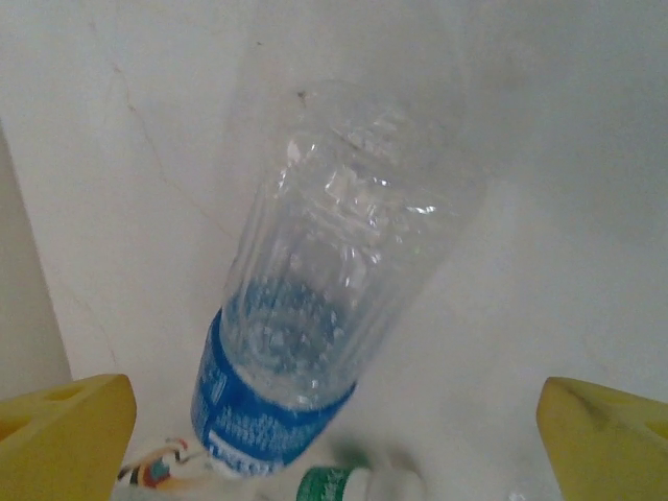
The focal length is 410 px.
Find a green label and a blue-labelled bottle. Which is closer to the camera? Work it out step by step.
Green label: pixel (324, 484), depth: about 21.2 cm
Blue-labelled bottle: pixel (362, 206), depth: about 16.4 cm
Depths: 16.4 < 21.2
Closer: blue-labelled bottle
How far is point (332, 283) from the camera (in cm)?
18.8
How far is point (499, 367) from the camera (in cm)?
16.6
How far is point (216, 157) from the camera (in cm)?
18.8
